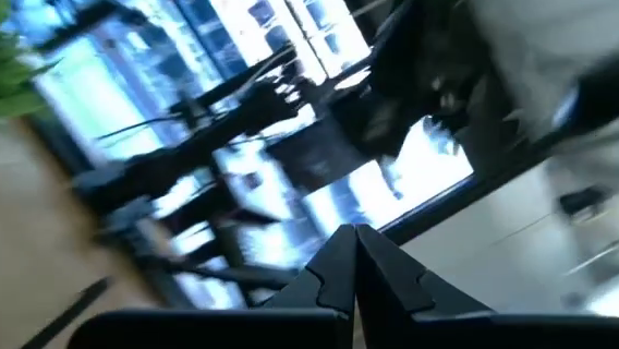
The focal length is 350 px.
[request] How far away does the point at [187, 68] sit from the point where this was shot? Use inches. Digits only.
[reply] 125.9
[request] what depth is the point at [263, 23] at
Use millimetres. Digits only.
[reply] 3179
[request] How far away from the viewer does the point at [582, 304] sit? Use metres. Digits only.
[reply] 3.072
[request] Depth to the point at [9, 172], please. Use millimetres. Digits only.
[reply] 557
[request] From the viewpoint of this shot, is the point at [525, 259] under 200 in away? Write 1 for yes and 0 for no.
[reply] 1
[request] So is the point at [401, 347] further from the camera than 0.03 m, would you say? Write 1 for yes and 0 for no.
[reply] 1
